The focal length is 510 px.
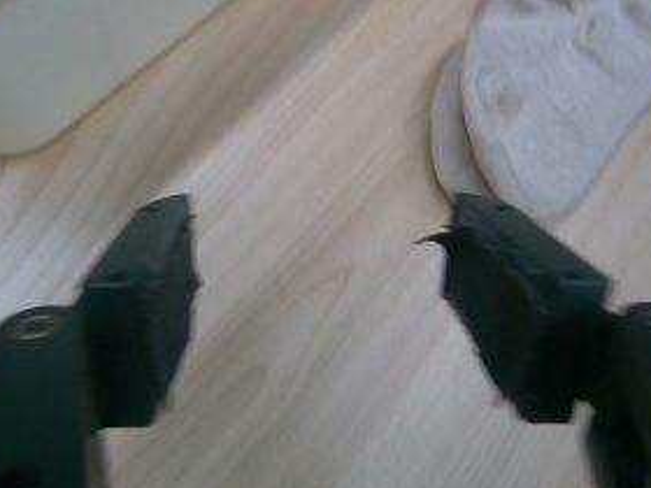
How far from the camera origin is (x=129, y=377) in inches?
3.03

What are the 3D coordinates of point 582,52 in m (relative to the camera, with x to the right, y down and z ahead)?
(0.118, -0.088, 0.240)

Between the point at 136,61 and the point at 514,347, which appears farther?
the point at 136,61

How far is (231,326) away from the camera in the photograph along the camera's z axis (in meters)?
0.177

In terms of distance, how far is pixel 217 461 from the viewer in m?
0.163

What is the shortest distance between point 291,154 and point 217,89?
0.042 m

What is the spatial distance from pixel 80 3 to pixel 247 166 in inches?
3.10

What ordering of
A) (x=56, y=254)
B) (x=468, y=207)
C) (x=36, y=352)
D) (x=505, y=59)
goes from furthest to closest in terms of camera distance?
(x=505, y=59), (x=56, y=254), (x=468, y=207), (x=36, y=352)

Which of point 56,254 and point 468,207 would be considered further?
point 56,254

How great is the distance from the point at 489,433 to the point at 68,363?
0.157m

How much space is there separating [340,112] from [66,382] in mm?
170

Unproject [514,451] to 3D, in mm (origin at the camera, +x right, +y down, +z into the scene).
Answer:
(65, 72, 181)

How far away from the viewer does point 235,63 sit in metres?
0.208

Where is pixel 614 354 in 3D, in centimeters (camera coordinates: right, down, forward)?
(4.0, 1.5, 7.4)

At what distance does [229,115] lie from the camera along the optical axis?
0.201 m

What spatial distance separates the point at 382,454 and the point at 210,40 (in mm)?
175

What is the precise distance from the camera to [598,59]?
241 millimetres

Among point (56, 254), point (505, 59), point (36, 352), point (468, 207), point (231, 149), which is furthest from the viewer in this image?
point (505, 59)

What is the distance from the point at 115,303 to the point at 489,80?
20.2 cm

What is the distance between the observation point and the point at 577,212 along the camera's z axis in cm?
21.4

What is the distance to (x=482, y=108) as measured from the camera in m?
0.222

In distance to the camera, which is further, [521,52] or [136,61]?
[521,52]

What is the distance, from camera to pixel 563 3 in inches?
9.74
